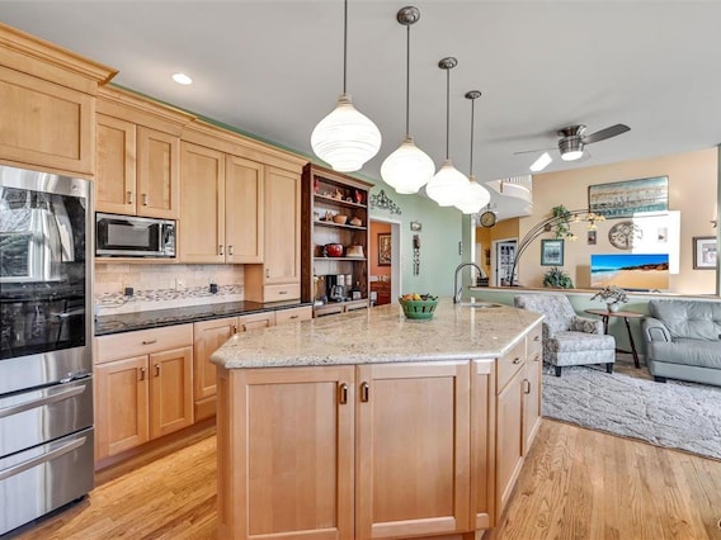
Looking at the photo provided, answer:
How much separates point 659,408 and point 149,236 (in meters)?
4.35

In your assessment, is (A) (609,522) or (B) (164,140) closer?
(A) (609,522)

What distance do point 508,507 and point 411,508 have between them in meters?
0.71

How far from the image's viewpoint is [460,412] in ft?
5.07

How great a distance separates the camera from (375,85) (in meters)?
2.69

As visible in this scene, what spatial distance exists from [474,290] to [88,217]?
5.32 m

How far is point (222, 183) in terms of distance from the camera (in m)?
3.11

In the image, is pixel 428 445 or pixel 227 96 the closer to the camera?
pixel 428 445

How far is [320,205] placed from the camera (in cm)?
441

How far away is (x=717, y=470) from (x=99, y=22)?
4.41 metres

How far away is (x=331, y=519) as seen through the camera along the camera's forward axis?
4.87 ft

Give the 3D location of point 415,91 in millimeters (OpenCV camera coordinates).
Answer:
(419, -1357, 2790)

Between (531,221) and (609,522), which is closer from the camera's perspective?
(609,522)

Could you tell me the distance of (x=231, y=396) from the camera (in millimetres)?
1407

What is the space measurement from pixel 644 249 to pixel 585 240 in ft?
3.36

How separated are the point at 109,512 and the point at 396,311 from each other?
203 centimetres

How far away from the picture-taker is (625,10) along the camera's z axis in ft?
6.25

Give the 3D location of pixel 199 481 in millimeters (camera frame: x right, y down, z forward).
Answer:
(-950, 1249, 2154)

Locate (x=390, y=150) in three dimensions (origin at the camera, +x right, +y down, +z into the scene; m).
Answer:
(0.34, -1.38, 4.21)

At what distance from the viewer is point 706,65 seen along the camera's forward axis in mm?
2433

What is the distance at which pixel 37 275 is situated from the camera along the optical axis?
1.76m

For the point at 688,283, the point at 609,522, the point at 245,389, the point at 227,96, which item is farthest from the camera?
the point at 688,283

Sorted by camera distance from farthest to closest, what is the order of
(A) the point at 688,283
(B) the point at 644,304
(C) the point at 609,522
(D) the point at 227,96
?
1. (A) the point at 688,283
2. (B) the point at 644,304
3. (D) the point at 227,96
4. (C) the point at 609,522
